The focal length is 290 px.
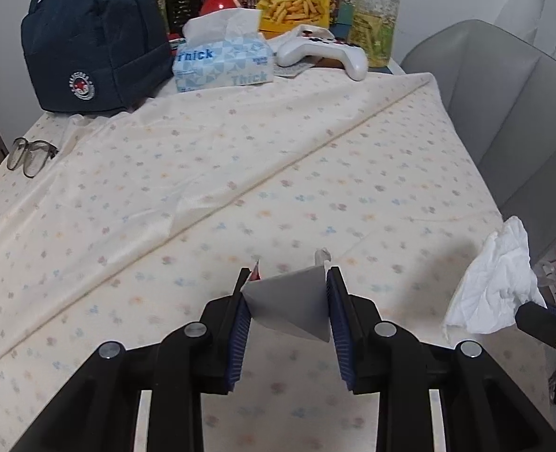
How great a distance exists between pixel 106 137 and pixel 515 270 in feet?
1.318

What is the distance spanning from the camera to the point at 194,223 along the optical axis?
233 mm

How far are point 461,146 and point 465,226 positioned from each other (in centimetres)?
14.8

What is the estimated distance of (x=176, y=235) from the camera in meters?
0.226

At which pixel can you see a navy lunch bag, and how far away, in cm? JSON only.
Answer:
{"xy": [95, 43], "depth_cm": 24.1}

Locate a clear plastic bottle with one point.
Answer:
(376, 14)

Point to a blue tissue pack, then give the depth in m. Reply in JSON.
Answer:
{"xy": [223, 61], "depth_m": 0.334}

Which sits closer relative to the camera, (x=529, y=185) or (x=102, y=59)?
(x=102, y=59)

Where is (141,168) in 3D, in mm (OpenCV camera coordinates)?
(-142, -58, 272)

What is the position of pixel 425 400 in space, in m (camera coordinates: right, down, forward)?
(0.033, 0.040, 0.051)

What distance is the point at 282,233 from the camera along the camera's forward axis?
23.0cm

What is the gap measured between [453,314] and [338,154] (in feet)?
0.691

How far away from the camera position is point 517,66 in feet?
1.178

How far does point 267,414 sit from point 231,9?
0.443 m

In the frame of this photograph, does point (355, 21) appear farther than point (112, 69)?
Yes

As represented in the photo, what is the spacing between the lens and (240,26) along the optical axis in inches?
12.94

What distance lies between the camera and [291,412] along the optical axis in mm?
150

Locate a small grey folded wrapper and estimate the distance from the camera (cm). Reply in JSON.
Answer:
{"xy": [289, 307], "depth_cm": 9.9}

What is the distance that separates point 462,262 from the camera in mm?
212

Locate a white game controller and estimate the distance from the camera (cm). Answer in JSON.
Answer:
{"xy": [322, 52], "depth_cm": 41.1}

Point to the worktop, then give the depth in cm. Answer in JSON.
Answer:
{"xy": [289, 165], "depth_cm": 27.8}

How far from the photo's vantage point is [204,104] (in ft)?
1.087

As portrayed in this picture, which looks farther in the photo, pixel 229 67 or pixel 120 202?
pixel 229 67
